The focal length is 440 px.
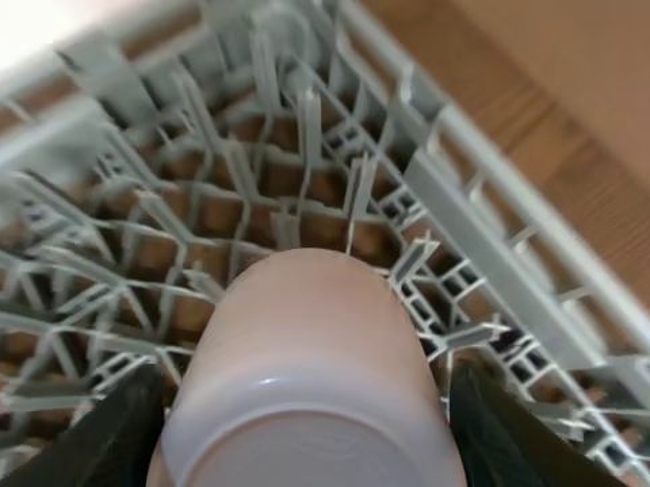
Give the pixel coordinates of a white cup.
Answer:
(312, 359)

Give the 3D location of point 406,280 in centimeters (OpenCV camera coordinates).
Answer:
(5.4, 2.4, 29.2)

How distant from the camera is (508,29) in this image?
0.355 m

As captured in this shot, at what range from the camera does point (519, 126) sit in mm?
352

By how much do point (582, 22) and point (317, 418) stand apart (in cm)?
33.7

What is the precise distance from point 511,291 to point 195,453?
0.800 ft

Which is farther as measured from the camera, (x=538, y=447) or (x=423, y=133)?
(x=423, y=133)

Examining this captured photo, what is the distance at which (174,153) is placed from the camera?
12.90 inches

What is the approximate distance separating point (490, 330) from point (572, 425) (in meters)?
0.074

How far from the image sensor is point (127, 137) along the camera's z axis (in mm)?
324

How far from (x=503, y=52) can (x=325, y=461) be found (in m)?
0.387

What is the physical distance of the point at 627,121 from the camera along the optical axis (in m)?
0.315

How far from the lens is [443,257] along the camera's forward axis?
307mm

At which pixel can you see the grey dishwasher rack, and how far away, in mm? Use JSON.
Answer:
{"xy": [462, 203], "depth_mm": 268}

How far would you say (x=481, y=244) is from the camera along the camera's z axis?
0.276m

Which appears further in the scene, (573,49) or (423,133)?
(573,49)

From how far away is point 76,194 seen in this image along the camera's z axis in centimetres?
31.9

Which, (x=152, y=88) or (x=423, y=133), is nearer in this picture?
(x=423, y=133)

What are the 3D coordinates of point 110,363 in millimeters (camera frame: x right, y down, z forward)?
(-141, 79, 283)
